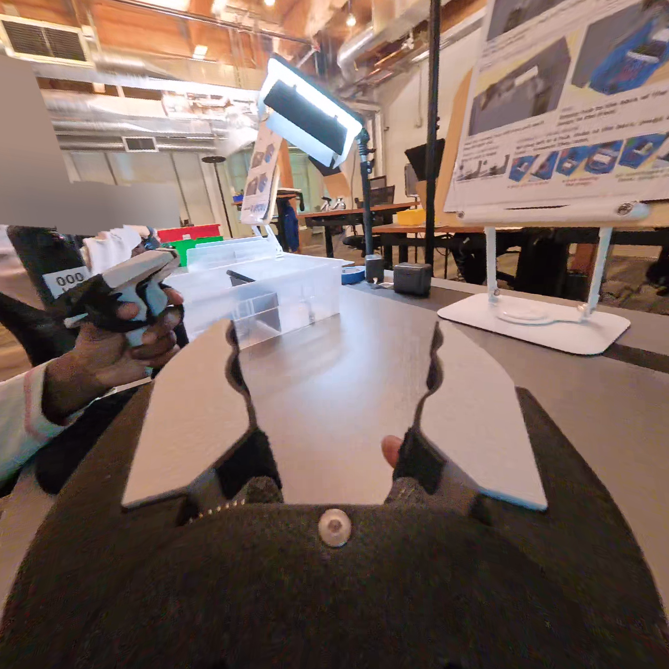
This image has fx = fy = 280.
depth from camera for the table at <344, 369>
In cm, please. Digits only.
36
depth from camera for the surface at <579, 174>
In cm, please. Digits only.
33
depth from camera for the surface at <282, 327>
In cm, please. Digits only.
48
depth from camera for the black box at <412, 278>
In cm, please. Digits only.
60
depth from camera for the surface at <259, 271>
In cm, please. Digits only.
63
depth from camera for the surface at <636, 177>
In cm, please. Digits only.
29
